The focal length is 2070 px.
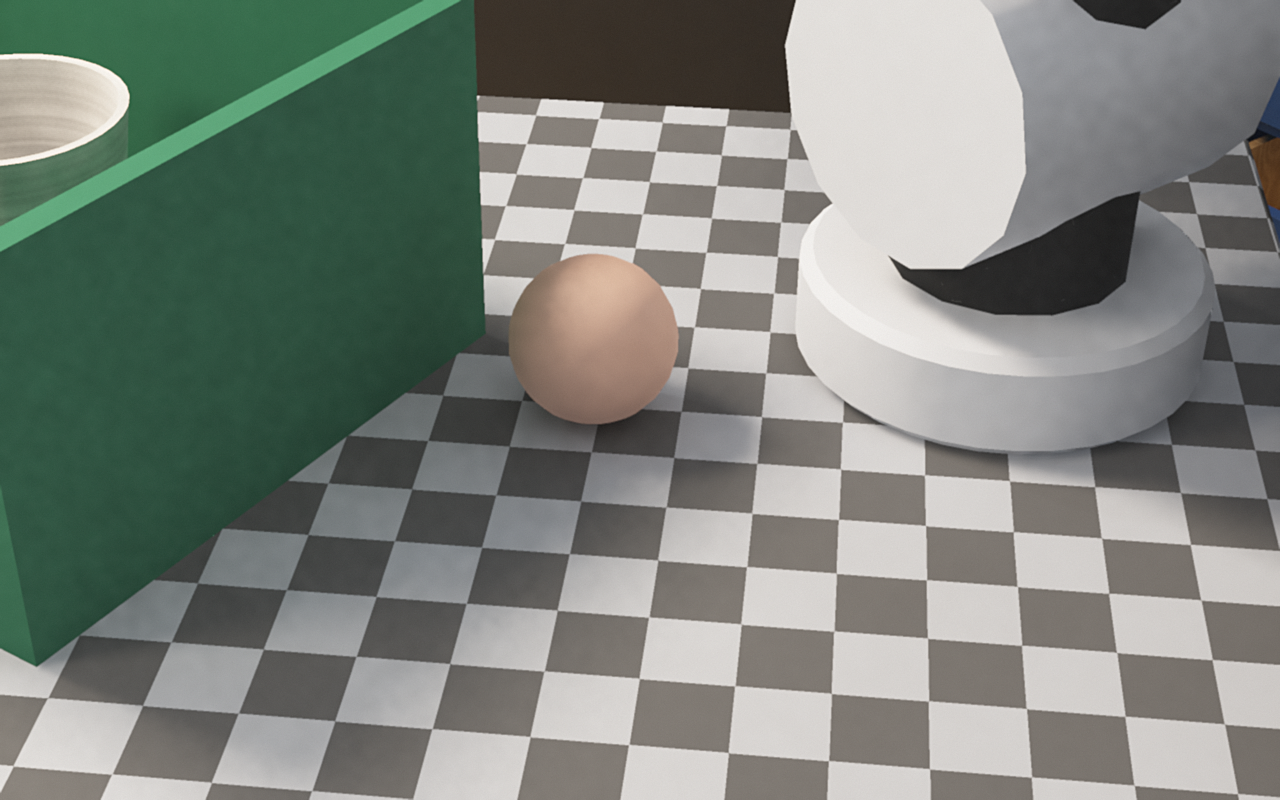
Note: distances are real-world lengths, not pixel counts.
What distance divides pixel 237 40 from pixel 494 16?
17.96 inches

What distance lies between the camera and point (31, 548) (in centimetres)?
53.1

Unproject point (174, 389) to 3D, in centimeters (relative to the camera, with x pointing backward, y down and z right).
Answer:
(-56.0, -0.3, -12.6)

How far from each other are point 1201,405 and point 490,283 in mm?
240

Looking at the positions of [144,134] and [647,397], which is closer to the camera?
[647,397]

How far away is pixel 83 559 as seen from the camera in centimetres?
55.0

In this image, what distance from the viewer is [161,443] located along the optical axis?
56.2cm

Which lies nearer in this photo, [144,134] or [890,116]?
[890,116]

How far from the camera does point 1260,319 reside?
70.0 cm

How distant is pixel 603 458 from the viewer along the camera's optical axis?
629 millimetres

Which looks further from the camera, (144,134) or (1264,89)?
(144,134)

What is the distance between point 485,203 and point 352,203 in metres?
0.16

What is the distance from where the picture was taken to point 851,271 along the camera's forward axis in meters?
0.66

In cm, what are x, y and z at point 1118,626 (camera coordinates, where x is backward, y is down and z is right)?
(-56.6, 6.2, 13.1)

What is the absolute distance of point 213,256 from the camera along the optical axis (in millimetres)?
556

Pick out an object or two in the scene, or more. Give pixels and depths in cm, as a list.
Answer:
- ball (593, 339): 61.0 cm

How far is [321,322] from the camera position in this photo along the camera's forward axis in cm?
60.7

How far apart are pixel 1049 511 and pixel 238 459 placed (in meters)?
0.24
